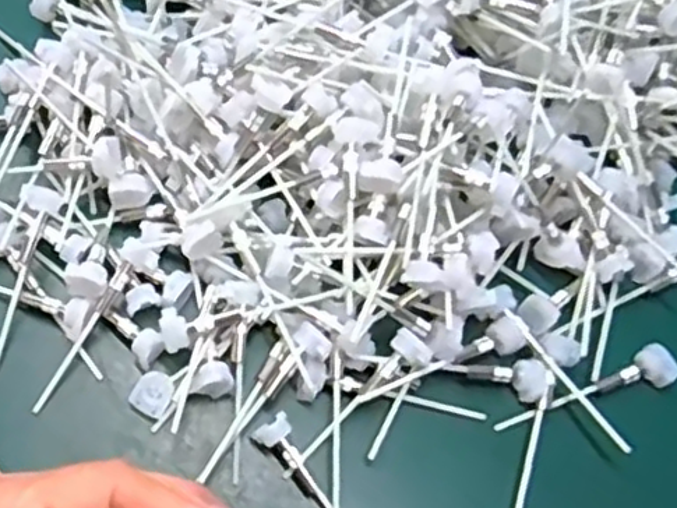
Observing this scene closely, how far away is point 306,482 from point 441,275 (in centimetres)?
10.5

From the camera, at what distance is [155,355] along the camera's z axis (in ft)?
1.17

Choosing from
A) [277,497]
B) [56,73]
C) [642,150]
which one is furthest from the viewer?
[642,150]

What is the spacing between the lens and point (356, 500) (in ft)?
1.16

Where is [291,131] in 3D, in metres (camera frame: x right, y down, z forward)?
(-0.022, -0.056, 0.375)

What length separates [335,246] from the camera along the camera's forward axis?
365 millimetres

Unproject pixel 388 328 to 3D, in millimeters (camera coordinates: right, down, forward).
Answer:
(22, 33, 369)

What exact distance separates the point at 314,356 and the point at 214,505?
97 millimetres

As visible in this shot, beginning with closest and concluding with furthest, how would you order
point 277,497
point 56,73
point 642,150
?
point 277,497 < point 56,73 < point 642,150

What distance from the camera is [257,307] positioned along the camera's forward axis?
14.12 inches

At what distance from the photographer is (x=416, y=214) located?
1.196 feet

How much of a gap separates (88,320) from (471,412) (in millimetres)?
178

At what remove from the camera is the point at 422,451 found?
1.210 ft

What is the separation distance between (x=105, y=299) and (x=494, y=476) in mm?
188

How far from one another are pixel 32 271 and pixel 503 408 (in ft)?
0.75

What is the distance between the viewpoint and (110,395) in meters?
0.36

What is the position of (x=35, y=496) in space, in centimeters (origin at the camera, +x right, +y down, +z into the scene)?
(-9.4, 7.6, 24.5)

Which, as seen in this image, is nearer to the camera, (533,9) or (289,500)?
(289,500)

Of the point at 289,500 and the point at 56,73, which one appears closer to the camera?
the point at 289,500

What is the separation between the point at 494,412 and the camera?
1.252 feet

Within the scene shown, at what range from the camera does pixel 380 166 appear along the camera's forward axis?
36.0cm

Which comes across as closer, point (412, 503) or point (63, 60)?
point (412, 503)

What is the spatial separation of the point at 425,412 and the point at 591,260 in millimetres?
108
